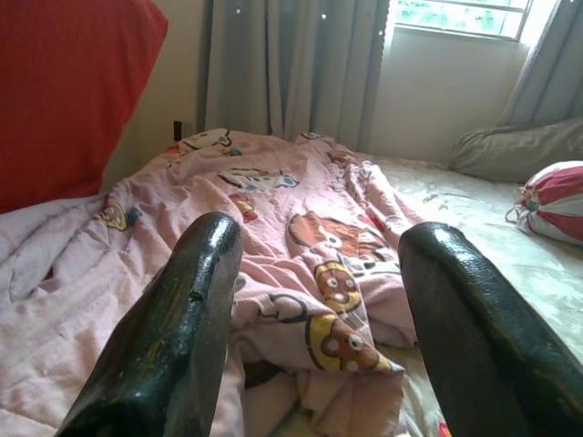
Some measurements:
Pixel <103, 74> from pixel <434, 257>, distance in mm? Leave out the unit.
633

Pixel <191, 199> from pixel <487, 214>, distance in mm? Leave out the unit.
804

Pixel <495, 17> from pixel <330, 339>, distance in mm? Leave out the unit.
1618

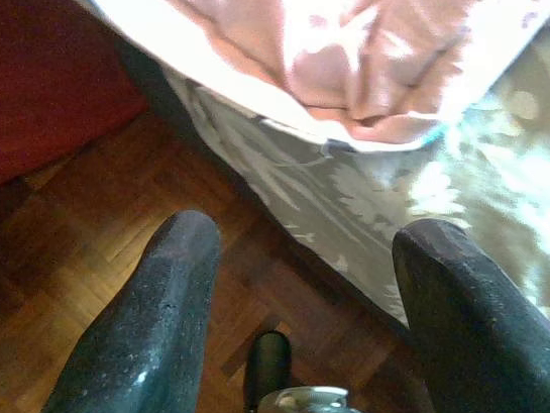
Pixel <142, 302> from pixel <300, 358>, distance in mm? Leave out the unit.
632

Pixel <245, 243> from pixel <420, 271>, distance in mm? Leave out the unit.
602

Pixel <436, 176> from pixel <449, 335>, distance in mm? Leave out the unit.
237

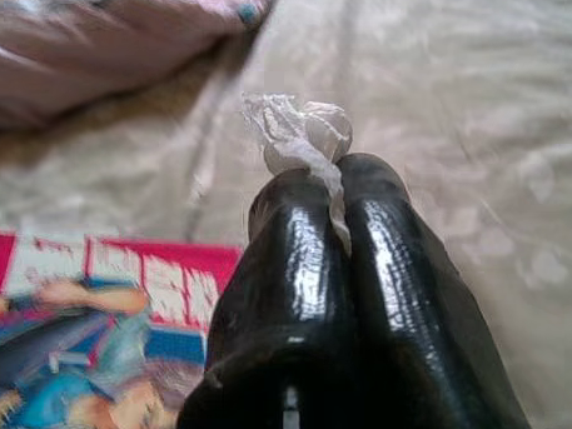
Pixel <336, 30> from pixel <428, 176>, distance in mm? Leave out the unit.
205

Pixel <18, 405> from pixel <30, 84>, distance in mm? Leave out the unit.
241

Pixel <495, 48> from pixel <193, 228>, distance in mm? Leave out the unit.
286

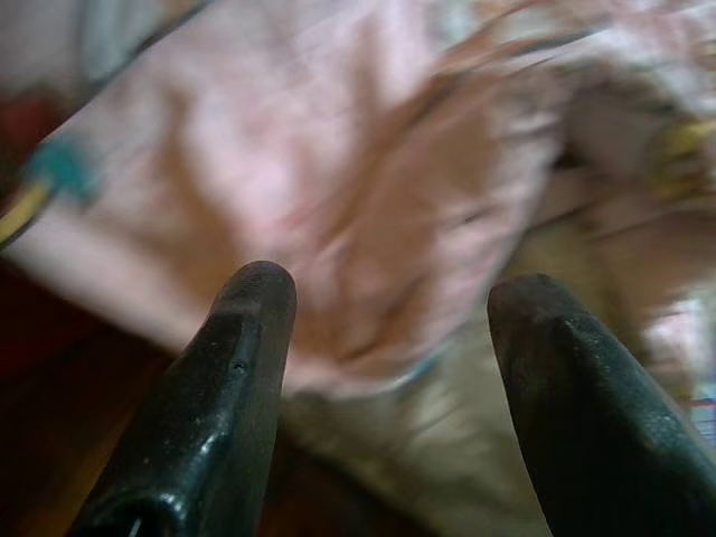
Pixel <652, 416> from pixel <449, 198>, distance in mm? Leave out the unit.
210

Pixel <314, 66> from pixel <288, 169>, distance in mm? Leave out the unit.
96

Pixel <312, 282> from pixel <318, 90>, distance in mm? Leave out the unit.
165

